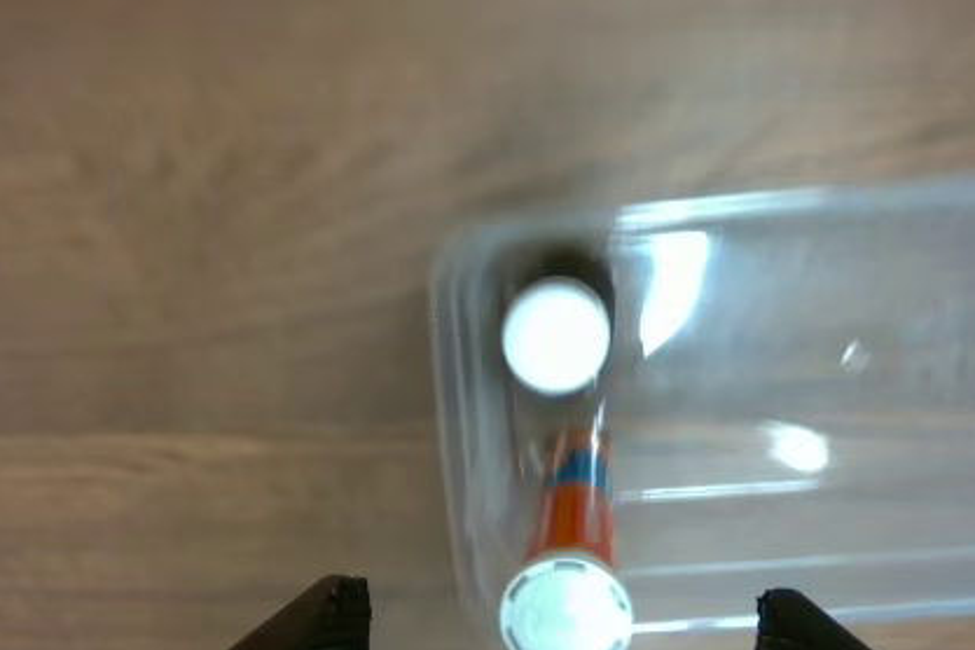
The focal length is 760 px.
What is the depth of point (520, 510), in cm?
33.8
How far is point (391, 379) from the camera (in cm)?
33.1
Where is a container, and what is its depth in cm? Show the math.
Position in the image: (948, 424)
Edge pixels: (864, 189), (894, 618)
Apparent size = √((894 − 864)² + (618 − 189)²) = 430 px
True size ≈ 19.2 cm
Depth = focal length × true size / apparent size = 760 × 19.2 / 430 = 33.9 cm
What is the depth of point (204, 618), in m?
0.346
